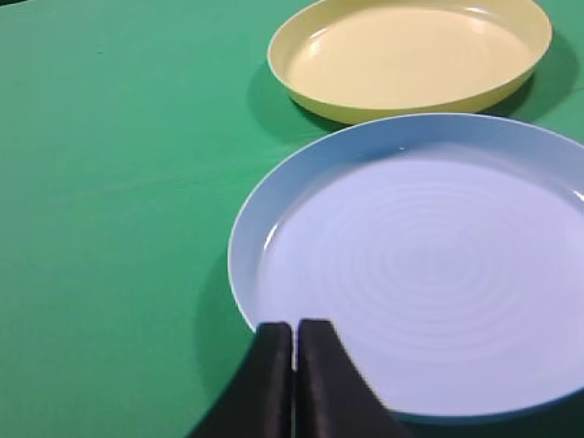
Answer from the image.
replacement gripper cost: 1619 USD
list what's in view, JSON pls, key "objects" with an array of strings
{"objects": ["pale bluish-white plate", "pale yellow plate", "green surface", "dark gripper fingers"]}

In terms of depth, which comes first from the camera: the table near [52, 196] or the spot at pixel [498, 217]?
the spot at pixel [498, 217]

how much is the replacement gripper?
The replacement gripper costs 1619 USD.

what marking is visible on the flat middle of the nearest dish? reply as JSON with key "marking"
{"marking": "faint concentric rings"}

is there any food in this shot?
no, none visible

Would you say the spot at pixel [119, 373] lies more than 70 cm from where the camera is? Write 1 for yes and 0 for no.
0

